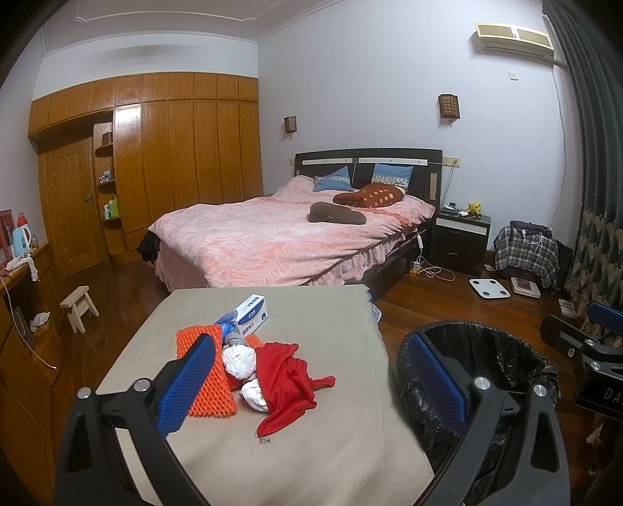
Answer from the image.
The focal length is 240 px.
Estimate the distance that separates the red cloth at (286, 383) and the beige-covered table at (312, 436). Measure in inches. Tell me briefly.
approx 3.4 in

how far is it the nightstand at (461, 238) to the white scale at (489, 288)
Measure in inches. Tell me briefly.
18.4 in

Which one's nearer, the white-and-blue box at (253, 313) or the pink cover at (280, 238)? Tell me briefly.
The white-and-blue box, by the look of it.

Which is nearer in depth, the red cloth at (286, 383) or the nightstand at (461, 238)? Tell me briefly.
The red cloth is closer.

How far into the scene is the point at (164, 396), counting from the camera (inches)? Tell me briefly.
About 2.5 in from the camera.

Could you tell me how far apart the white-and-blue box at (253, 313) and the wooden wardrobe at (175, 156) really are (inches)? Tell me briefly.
roughly 121.8 in

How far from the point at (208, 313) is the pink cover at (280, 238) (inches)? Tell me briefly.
Approximately 21.9 in.

